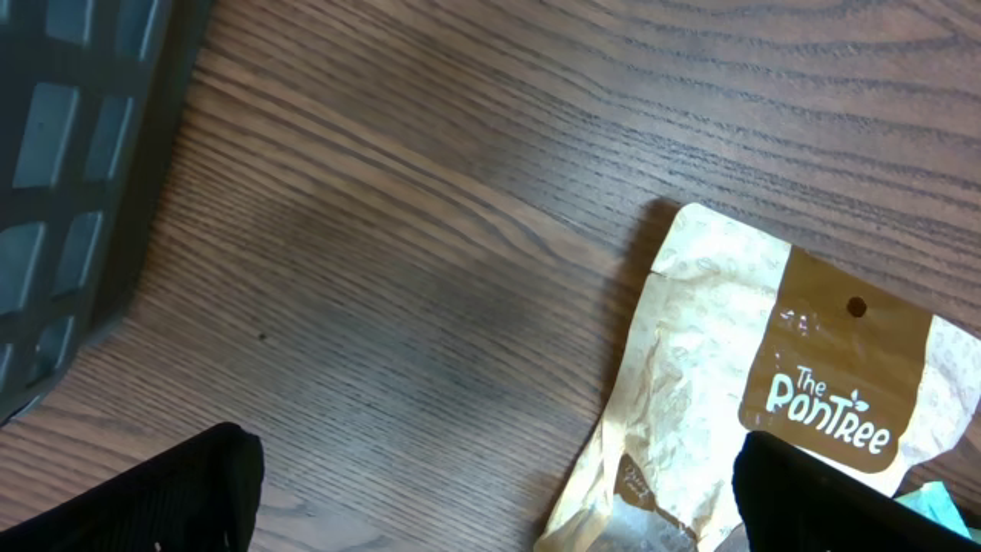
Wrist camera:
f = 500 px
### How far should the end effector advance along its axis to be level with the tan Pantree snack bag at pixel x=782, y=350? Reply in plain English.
The approach depth from the fingertips to the tan Pantree snack bag is about 7.3 centimetres.

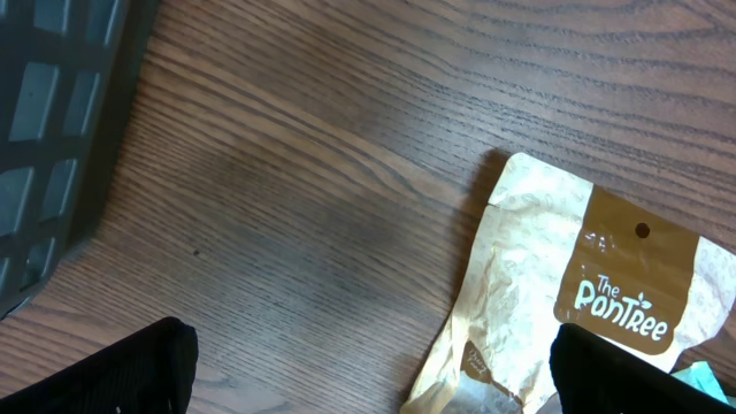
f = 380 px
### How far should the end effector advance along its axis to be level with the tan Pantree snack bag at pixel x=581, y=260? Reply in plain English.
The approach depth from the fingertips to the tan Pantree snack bag is about 7.4 centimetres.

